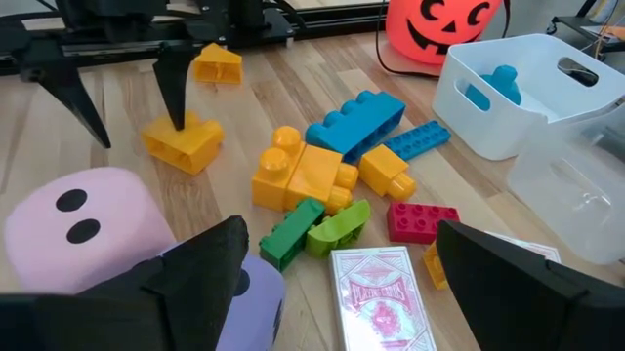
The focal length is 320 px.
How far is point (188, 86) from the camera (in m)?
0.420
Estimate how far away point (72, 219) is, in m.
0.191
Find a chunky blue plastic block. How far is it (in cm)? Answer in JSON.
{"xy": [354, 128], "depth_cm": 34.9}
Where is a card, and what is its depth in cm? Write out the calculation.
Pixel: (381, 310)
Edge pixels: (337, 306), (419, 295)
Size in the image = √((419 − 337)² + (306 − 295)²) = 83 px
Actual size ≈ 6.4 cm
Distance from the camera = focal length × actual size / size in the image = 320 × 6.4 / 83 = 24.7 cm
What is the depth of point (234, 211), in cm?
30.1
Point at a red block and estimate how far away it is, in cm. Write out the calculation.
Pixel: (413, 218)
Edge pixels: (421, 243), (424, 205)
Size in the image = √((424 − 421)² + (243 − 205)²) = 38 px
Actual size ≈ 3.5 cm
Distance from the camera = focal length × actual size / size in the image = 320 × 3.5 / 38 = 29.5 cm
